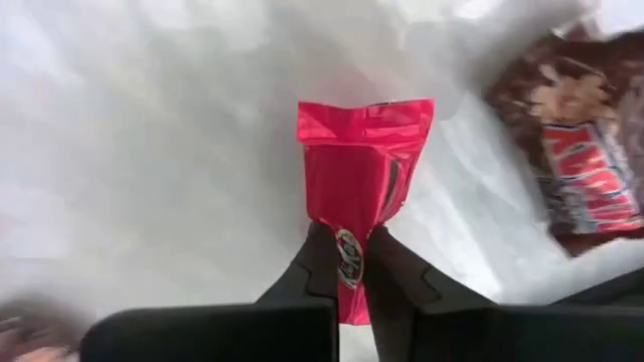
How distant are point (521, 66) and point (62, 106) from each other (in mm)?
143

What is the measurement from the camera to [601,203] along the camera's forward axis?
112mm

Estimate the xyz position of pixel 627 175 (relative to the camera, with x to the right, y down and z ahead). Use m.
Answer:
(0.098, -0.002, 0.104)

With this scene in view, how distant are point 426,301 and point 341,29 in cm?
7.6

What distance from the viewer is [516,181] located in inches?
5.11

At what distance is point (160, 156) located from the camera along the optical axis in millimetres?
114

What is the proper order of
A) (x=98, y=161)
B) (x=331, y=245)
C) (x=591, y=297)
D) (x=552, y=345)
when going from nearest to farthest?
(x=552, y=345), (x=331, y=245), (x=98, y=161), (x=591, y=297)

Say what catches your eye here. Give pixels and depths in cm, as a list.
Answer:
- brown bar (590, 172): 10.5 cm
- red candy bar (363, 165): 9.3 cm

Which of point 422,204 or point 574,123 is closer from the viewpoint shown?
point 574,123

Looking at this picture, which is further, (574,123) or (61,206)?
(61,206)

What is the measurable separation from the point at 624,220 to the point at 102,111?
0.183m

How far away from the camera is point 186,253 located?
14.1cm

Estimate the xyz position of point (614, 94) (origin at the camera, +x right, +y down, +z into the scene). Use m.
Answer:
(0.081, -0.024, 0.089)

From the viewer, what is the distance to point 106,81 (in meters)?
0.099

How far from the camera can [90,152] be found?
112mm

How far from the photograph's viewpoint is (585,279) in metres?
0.168

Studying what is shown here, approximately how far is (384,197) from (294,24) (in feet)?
0.185

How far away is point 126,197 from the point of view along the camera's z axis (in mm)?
123
